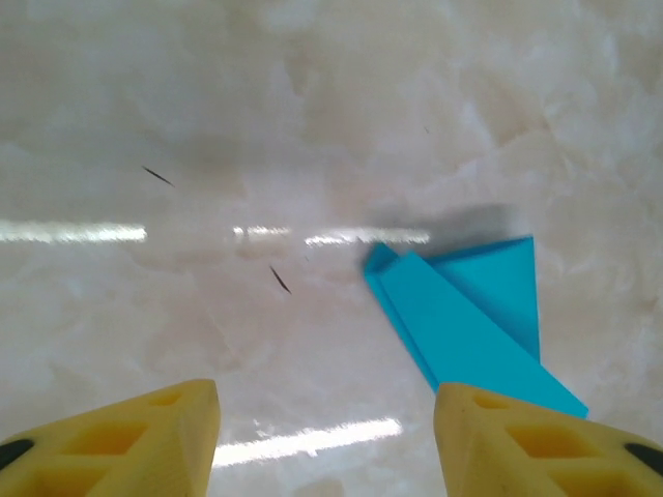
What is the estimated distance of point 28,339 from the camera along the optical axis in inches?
5.26

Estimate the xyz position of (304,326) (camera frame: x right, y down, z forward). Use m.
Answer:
(-0.008, 0.030, 0.164)

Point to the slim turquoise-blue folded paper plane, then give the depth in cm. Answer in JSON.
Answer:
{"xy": [466, 321], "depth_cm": 16.5}

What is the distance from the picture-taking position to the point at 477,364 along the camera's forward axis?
16.8cm

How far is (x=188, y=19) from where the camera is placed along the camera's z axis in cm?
13.5

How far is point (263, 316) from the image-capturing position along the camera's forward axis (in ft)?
0.52

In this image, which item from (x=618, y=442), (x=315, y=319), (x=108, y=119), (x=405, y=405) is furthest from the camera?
(x=405, y=405)

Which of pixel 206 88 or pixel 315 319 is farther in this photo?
pixel 315 319

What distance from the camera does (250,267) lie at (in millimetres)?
154

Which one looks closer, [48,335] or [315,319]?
[48,335]

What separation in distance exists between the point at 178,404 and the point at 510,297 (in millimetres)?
148

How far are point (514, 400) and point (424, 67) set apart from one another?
136 mm

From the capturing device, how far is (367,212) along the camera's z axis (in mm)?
166

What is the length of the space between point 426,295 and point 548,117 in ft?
0.35

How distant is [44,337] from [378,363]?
0.13 meters

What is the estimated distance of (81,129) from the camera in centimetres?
13.0

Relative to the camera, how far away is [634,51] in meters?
0.20

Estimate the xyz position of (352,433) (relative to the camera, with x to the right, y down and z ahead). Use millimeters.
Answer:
(12, 80, 179)
